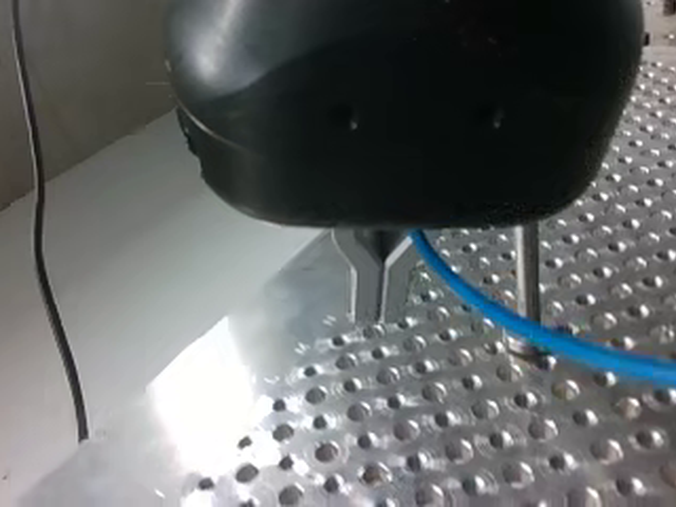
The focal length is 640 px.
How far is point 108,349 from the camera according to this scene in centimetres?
147.7

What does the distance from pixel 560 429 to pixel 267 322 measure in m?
0.136

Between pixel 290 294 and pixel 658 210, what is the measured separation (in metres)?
0.175

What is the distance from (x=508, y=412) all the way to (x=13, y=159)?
2.508m

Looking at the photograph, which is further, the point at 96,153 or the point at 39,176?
the point at 96,153

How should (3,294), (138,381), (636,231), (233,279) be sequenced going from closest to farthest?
(636,231), (138,381), (233,279), (3,294)

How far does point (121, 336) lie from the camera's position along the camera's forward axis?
1502 mm

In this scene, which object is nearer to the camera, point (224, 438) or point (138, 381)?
point (224, 438)

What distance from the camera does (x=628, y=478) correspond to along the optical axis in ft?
0.626

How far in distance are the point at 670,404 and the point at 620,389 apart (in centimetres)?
1.6

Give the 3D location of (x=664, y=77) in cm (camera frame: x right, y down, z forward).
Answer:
(21.2, -11.4, 42.4)

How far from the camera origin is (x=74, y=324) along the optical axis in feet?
5.228

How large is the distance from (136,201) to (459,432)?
2.035 m

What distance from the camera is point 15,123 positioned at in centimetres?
233.6

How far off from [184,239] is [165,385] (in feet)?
5.232

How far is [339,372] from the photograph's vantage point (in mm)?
255

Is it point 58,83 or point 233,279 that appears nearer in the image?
point 233,279

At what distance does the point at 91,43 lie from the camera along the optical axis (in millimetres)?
2481

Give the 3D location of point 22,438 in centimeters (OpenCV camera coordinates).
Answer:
(-64.0, 37.5, 128.8)

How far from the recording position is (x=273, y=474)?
0.722 feet

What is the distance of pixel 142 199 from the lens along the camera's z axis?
2112 millimetres

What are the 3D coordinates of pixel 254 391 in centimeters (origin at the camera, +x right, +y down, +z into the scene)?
(-3.3, 5.6, 25.5)

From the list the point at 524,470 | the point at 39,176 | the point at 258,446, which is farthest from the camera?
the point at 39,176
